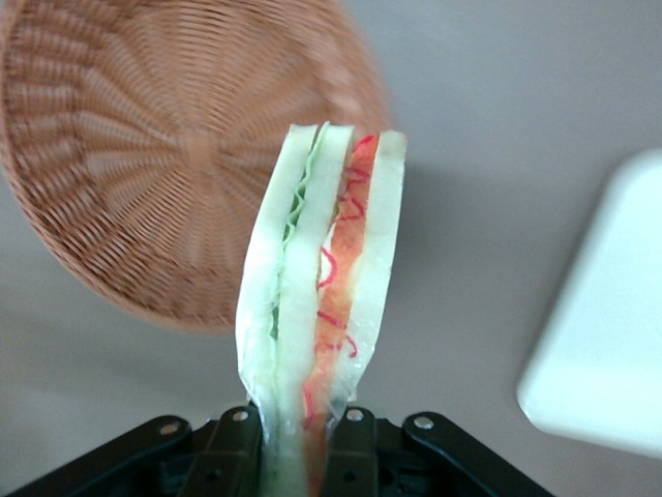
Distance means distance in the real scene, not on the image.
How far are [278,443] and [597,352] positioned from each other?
1.157ft

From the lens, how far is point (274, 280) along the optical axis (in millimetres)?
130

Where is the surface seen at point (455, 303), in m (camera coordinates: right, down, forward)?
(0.109, 0.045, 0.359)

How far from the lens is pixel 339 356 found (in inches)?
4.81

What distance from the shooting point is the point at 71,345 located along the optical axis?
0.42 metres

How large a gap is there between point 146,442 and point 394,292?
27.8 centimetres

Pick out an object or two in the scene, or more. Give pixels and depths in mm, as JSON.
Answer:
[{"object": "sandwich", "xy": [322, 281], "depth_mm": 128}, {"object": "basket", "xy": [156, 167], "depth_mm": 329}]

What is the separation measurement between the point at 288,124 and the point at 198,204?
0.335 ft

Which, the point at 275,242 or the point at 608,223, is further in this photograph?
the point at 608,223

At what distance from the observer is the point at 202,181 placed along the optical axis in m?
0.33

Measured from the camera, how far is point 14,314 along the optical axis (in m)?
0.41

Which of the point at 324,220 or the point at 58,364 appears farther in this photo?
the point at 58,364

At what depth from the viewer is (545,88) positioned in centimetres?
28.9

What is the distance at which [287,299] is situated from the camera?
0.13 m

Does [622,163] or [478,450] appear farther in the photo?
[622,163]

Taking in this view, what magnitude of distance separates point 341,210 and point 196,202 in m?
0.23

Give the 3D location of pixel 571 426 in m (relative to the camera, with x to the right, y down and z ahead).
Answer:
(0.232, 0.168, 0.388)

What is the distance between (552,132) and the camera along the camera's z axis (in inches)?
11.77
